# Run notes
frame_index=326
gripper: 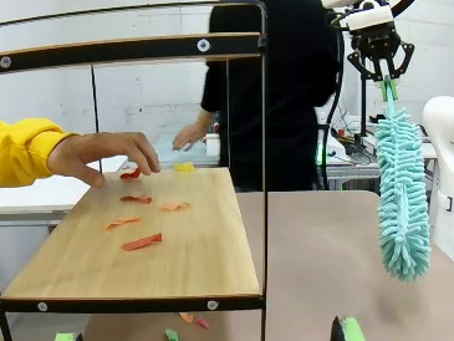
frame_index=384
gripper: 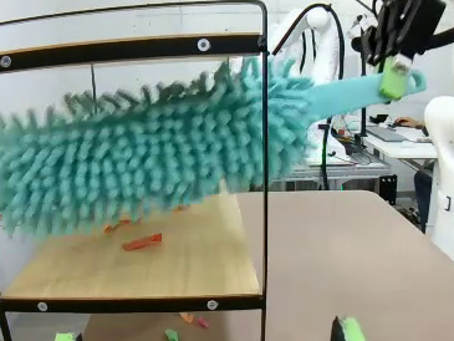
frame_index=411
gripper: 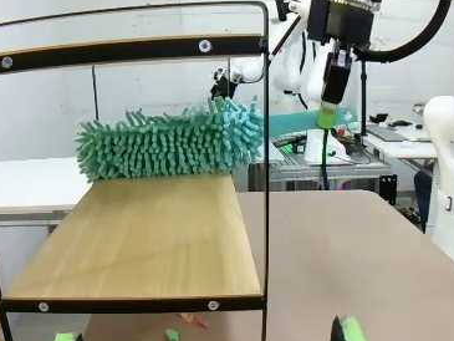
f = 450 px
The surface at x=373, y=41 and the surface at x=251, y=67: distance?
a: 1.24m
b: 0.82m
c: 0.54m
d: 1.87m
d
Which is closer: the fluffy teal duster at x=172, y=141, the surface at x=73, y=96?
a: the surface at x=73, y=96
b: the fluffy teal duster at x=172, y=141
b
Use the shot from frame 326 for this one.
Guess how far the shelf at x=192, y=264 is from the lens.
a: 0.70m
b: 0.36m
b
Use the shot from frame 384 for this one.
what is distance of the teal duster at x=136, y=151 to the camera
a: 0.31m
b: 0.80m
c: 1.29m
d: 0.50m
a
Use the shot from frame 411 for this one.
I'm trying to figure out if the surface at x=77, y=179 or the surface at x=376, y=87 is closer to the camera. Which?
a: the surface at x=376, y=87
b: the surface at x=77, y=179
b
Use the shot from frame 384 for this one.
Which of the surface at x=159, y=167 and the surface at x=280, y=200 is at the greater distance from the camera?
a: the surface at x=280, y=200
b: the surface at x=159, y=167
a
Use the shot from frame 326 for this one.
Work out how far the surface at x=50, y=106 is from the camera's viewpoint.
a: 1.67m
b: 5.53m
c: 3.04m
c
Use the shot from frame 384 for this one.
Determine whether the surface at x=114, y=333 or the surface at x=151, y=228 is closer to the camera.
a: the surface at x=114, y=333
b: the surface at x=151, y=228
b
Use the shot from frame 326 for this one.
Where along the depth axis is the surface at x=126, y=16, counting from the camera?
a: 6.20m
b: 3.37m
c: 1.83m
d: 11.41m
b
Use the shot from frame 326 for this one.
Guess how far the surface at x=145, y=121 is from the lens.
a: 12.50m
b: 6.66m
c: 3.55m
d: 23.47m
c
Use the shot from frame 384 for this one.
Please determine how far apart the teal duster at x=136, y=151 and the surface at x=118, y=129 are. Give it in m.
0.02m
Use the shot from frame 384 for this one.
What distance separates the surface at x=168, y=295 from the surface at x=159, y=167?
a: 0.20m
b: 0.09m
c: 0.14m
b
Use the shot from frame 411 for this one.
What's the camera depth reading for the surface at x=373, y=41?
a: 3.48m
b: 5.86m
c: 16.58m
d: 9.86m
a
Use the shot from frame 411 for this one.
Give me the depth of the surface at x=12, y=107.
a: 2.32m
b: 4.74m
a
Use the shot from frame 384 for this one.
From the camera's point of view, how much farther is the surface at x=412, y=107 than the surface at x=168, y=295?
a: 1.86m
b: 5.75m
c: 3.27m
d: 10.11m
c
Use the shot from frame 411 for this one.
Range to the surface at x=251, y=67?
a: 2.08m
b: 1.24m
a
